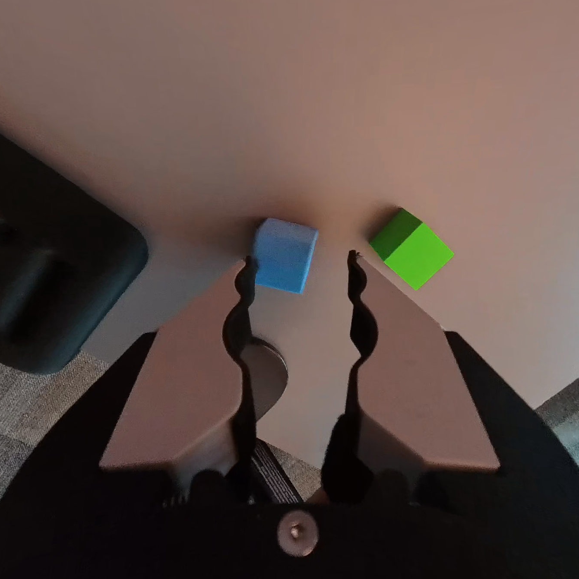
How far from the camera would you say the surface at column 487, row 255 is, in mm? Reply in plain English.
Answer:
192 mm or so.
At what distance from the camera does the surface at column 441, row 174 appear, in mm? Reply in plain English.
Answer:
169 mm from the camera.
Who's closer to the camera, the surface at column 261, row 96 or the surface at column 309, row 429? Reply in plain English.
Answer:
That would be the surface at column 261, row 96.
